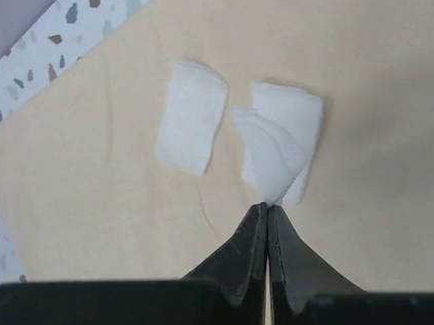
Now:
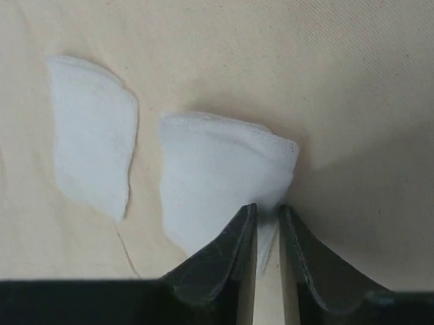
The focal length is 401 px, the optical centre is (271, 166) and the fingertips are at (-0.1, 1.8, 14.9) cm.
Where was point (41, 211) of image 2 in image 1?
[135, 178]
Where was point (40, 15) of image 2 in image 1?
[171, 38]
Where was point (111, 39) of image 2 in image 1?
[217, 49]
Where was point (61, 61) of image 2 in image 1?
[180, 65]
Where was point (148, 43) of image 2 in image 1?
[242, 50]
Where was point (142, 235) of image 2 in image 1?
[217, 184]
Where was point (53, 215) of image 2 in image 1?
[144, 180]
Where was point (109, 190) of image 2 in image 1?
[195, 154]
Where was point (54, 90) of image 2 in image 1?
[169, 86]
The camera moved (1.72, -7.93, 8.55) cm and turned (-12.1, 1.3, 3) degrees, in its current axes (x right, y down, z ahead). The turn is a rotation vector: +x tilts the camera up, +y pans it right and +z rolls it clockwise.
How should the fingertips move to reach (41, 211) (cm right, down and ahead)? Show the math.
Same point in image 1: (135, 178)
Lens distortion: small
Without the rotation = (135, 178) rotated by (12.1, -1.3, -3) degrees = (121, 100)
Shift in y = 100 − 211 = -111 px
Pixels from centre = 100 − 166 = -66 px
Depth = (focal length × move down − pixels from centre × move ahead) ÷ shift = (401 × (-7.93) − (-66) × 8.55) ÷ (-111) = (-3179.93 − (-564.3)) ÷ (-111) = -2615.63 ÷ (-111) = 23.6 cm
Right of the camera ≈ -13.7 cm
Down from the camera ≈ 2.7 cm
Offset = (right, down, depth) − fingertips = (-13.7, 2.7, 23.6) − (-0.1, 1.8, 14.9) = (-13.6, 0.9, 8.7) cm
Between the fingers? no
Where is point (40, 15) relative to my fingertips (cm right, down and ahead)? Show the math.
Same point in image 1: (171, 38)
Lens distortion: small
Without the rotation = (171, 38) rotated by (12.1, -1.3, -3) degrees = (141, -58)
Shift in x = 141 − 40 = 101 px
Pixels from centre = 141 − 271 = -130 px
Depth = (focal length × move right − pixels from centre × move ahead) ÷ shift = (401 × 1.72 − (-130) × 8.55) ÷ 101 = (689.72 − (-1111.5)) ÷ 101 = 1801.22 ÷ 101 = 17.8 cm
Right of the camera ≈ -10.4 cm
Down from the camera ≈ -6.8 cm
Offset = (right, down, depth) − fingertips = (-10.4, -6.8, 17.8) − (-0.1, 1.8, 14.9) = (-10.3, -8.6, 2.9) cm
Between the fingers? no
